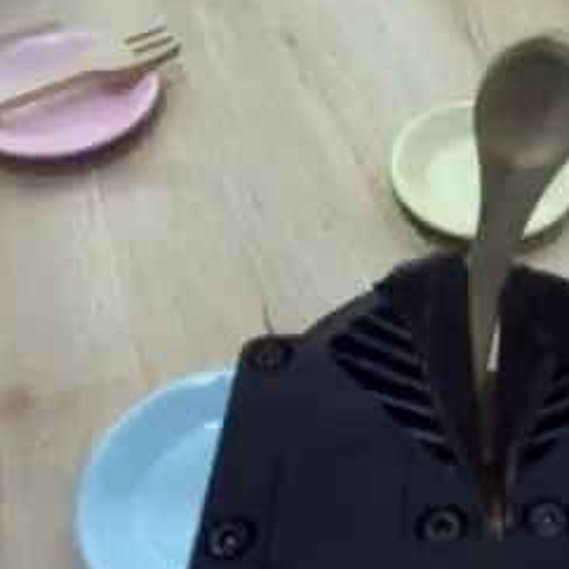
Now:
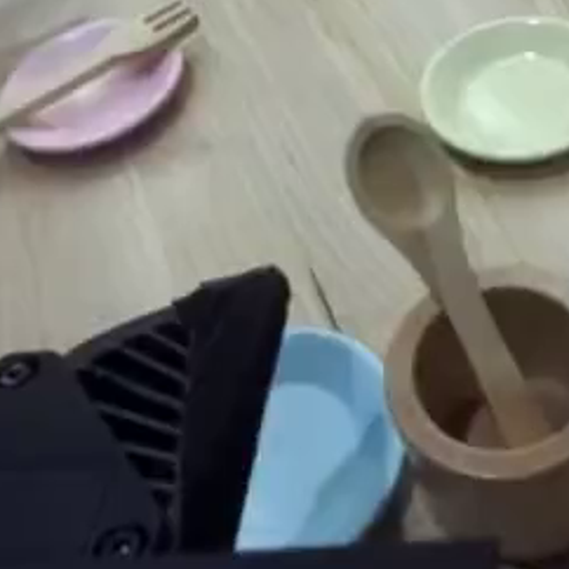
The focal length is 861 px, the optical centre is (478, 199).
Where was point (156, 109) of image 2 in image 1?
[126, 130]
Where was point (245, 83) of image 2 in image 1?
[217, 118]
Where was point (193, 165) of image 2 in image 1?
[157, 192]
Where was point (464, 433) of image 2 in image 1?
hidden
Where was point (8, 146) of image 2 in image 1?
out of view
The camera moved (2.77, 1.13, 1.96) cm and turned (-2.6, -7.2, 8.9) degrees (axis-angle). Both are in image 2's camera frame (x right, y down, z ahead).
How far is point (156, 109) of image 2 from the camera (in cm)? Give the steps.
Same point in image 1: (126, 130)
Lens distortion: small
Without the rotation = (126, 130) rotated by (2.6, 7.2, -8.9) degrees = (236, 139)
Shift in x = 236 - 156 = 80 px
Pixels from centre = 236 - 478 = -242 px
Depth = (focal length · move right - pixels from centre · move ahead) / shift = (861 · 2.77 - (-242) · 1.96) / 80 = (2384.97 - (-474.32)) / 80 = 2859.29 / 80 = 35.7 cm
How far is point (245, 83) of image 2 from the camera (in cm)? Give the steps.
Same point in image 1: (217, 118)
Lens distortion: small
Without the rotation = (217, 118) rotated by (2.6, 7.2, -8.9) degrees = (318, 114)
Shift in x = 318 - 245 = 73 px
Pixels from centre = 318 - 478 = -160 px
Depth = (focal length · move right - pixels from centre · move ahead) / shift = (861 · 2.77 - (-160) · 1.96) / 73 = (2384.97 - (-313.6)) / 73 = 2698.57 / 73 = 37.0 cm
